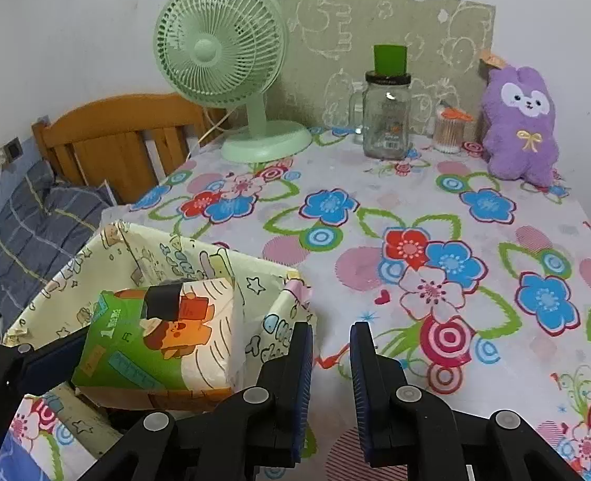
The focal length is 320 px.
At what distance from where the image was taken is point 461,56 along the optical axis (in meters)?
0.459

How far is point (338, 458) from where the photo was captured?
0.182m

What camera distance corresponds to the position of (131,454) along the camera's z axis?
0.056 meters

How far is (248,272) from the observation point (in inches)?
8.09

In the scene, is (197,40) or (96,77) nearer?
(197,40)

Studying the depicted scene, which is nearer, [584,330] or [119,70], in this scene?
[584,330]

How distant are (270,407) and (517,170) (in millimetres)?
507

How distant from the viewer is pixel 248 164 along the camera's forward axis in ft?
1.775

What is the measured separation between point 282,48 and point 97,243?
0.346 metres

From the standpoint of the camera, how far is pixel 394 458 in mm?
58

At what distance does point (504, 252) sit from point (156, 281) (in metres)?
0.367

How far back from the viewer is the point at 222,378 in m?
0.099

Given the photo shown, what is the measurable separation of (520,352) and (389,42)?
1.784 ft

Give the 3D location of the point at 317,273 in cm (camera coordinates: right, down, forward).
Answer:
(2.2, 3.3, 32.3)

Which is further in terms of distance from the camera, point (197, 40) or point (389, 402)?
point (197, 40)

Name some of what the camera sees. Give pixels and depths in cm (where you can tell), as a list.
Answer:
- table (489, 363): 21.5 cm
- green desk fan (226, 65): 40.4 cm
- pale-yellow cartoon-print storage box (207, 259): 22.1 cm
- cotton-swab container (452, 131): 48.4 cm
- glass jar (387, 112)
- purple plush rabbit (523, 122): 38.6 cm

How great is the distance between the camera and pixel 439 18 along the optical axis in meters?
0.430

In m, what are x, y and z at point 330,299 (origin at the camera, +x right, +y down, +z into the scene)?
(0.032, 0.055, 0.295)
